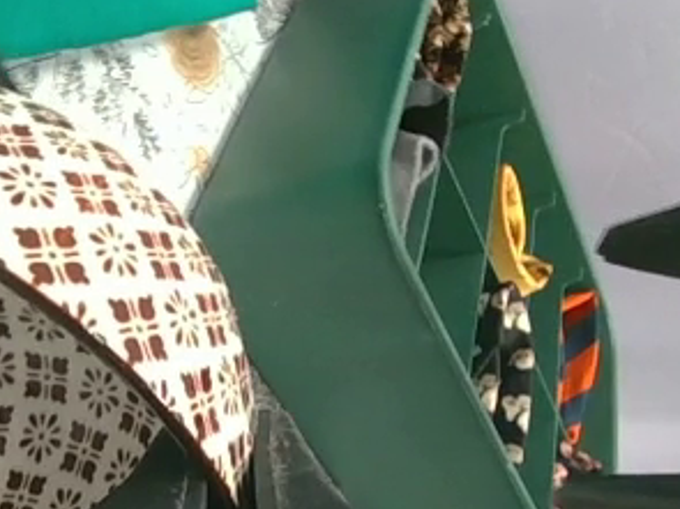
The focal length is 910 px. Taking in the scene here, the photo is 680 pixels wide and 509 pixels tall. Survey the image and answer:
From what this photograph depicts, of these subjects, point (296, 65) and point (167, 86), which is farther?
point (296, 65)

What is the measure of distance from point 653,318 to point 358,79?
0.35m

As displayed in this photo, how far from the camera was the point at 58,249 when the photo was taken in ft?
0.33

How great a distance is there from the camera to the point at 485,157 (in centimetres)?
48.8

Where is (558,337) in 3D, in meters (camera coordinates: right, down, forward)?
(0.125, 0.049, 0.535)

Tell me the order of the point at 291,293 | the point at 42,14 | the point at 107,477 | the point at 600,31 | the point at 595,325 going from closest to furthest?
the point at 107,477, the point at 42,14, the point at 291,293, the point at 600,31, the point at 595,325

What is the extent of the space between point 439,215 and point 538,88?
0.444 feet

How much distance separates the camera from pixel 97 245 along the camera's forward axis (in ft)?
0.35

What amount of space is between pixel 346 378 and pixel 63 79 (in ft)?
0.47

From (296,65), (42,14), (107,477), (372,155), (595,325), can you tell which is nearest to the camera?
(107,477)

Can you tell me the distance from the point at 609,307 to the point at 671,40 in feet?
0.62

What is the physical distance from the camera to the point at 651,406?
0.66m

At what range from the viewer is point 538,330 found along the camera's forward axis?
1.771ft

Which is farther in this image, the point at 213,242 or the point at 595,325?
the point at 595,325

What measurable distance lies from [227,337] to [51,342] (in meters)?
0.05

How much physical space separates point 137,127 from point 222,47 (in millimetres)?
82

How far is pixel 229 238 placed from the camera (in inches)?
12.36

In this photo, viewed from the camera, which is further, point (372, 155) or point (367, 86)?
point (367, 86)

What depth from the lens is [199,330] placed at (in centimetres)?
11.8

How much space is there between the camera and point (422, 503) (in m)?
0.38

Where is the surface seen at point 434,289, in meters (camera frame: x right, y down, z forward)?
(0.042, 0.016, 0.423)

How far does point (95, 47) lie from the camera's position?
0.30 m

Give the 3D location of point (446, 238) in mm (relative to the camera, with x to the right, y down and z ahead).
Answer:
(48, -7, 428)
